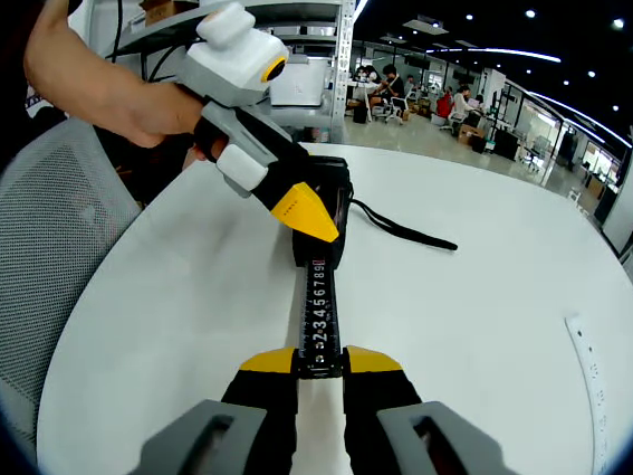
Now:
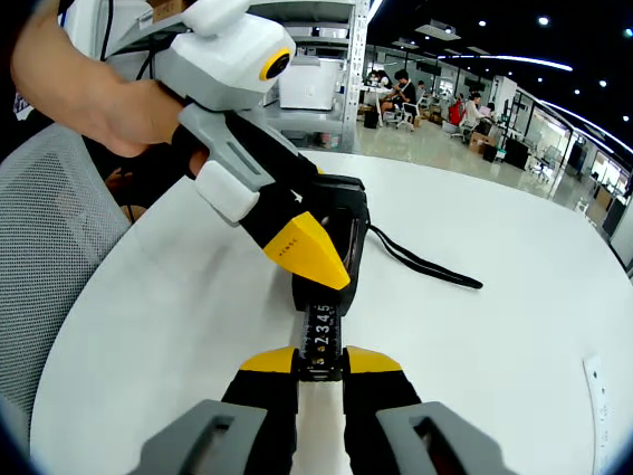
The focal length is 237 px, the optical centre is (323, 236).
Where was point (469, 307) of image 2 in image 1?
[446, 266]
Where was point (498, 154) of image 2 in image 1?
[487, 146]
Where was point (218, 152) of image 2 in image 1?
[236, 138]
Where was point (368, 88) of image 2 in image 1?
[357, 84]
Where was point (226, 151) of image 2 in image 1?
[241, 137]
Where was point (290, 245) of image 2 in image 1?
[292, 206]
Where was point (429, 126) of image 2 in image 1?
[418, 120]
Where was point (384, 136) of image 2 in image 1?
[373, 131]
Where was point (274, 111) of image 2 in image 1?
[265, 108]
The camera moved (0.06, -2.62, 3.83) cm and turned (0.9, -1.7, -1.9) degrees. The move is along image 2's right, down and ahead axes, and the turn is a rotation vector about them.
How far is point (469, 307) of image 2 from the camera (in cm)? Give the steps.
Same point in image 1: (446, 266)
Lens distortion: too large to triangulate
Depth ≈ 18.3 cm
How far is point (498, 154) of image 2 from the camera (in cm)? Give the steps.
Same point in image 1: (487, 146)
Lens distortion: too large to triangulate
Depth ≈ 331.1 cm
